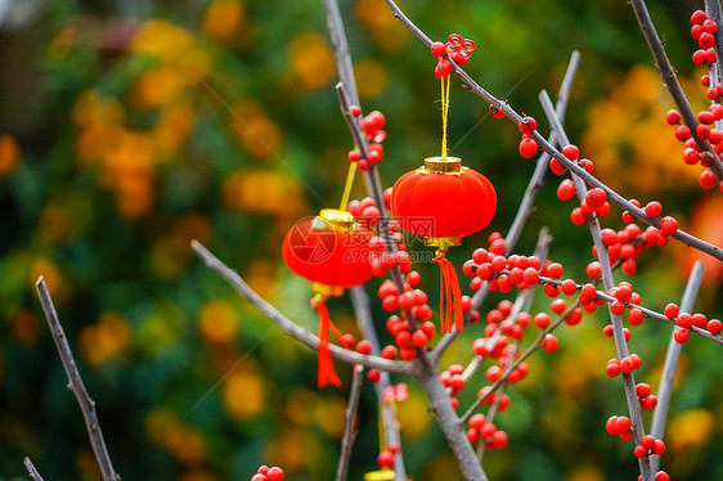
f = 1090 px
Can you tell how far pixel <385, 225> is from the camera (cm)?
About 50.7 cm

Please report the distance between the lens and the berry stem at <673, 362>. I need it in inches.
About 19.0 in

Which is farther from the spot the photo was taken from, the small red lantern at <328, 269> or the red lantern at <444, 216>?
The small red lantern

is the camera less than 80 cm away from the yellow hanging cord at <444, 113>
Yes

